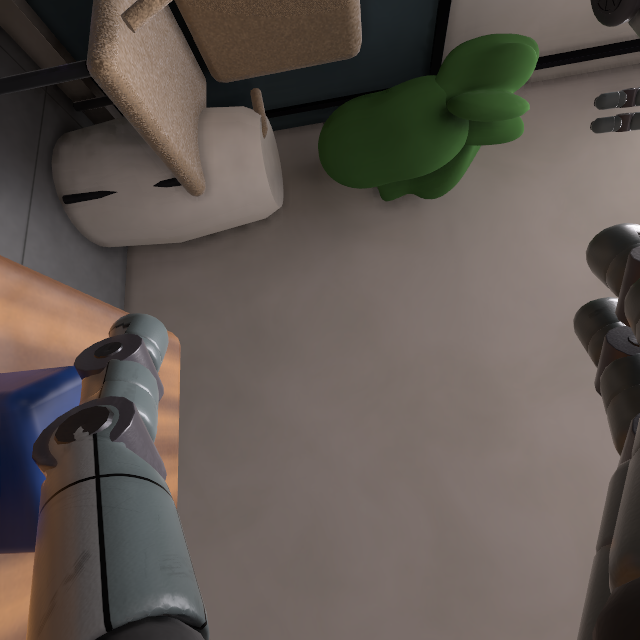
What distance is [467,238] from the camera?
4.590 feet

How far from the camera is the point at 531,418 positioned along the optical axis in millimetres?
1221

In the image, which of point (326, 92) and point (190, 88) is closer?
point (190, 88)

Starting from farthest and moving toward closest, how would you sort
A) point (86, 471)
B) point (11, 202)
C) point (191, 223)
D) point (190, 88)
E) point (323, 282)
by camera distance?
1. point (323, 282)
2. point (191, 223)
3. point (190, 88)
4. point (11, 202)
5. point (86, 471)

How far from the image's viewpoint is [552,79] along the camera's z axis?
150.9 cm

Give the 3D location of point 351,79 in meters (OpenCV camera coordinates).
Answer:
(0.112, -0.858, 1.429)

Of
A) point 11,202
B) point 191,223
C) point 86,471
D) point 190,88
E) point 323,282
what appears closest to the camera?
point 86,471

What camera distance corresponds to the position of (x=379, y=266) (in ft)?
4.665

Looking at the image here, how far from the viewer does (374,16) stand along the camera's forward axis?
47.89 inches

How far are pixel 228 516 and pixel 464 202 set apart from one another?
133.6 cm

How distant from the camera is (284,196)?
1.555 meters

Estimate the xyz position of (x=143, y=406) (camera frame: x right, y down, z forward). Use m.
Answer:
(-0.042, 0.021, 0.095)

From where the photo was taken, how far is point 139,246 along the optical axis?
159.7 centimetres

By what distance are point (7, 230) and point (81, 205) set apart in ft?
0.809

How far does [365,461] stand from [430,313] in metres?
0.529

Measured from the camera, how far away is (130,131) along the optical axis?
121.0 cm

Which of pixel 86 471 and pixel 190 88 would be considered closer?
pixel 86 471

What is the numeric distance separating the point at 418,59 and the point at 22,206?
52.31 inches

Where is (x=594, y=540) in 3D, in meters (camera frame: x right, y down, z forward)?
(0.766, 0.615, 1.117)

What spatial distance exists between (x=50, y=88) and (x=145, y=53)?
585 millimetres

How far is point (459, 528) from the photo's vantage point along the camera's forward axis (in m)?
1.175

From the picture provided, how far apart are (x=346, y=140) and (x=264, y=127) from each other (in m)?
0.265

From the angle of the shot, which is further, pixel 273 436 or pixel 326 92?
pixel 326 92
